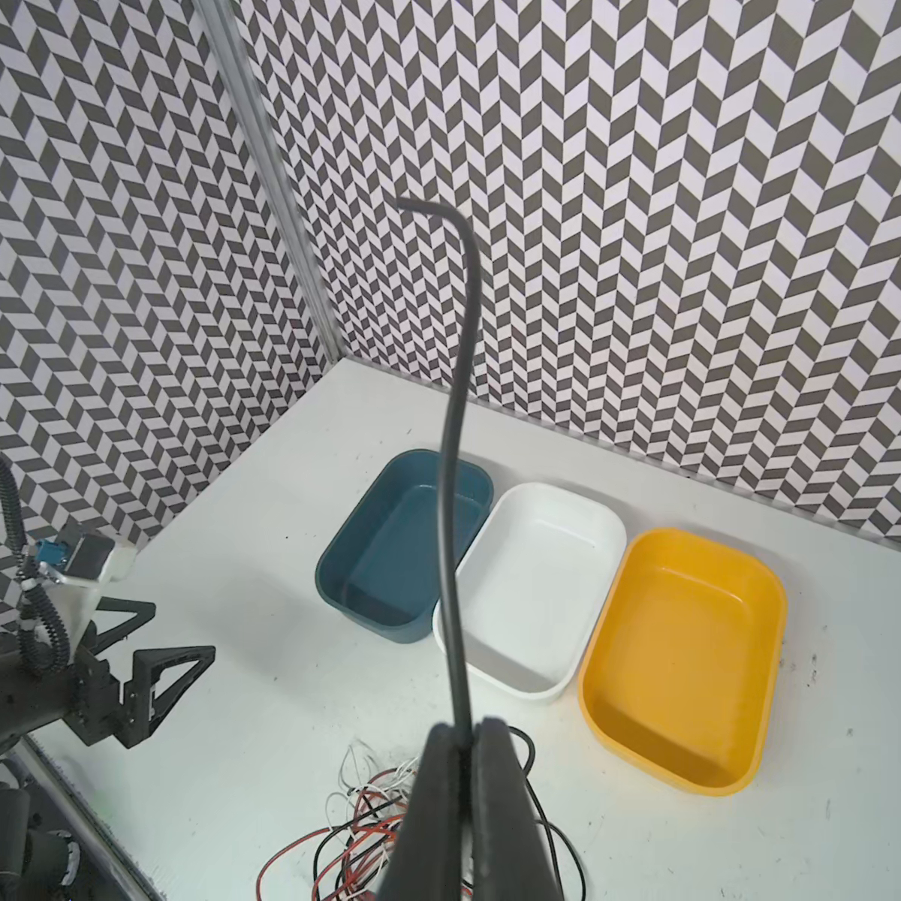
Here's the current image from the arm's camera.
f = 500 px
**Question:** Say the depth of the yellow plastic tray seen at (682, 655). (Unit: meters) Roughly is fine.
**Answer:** 0.57m

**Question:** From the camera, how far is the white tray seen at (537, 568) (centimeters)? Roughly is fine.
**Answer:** 66cm

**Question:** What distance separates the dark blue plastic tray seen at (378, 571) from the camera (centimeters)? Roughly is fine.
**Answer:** 70cm

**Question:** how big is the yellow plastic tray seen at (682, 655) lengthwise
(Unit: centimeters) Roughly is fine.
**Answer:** 24cm

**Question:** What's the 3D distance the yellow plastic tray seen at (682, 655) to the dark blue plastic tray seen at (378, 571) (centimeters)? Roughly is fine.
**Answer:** 39cm

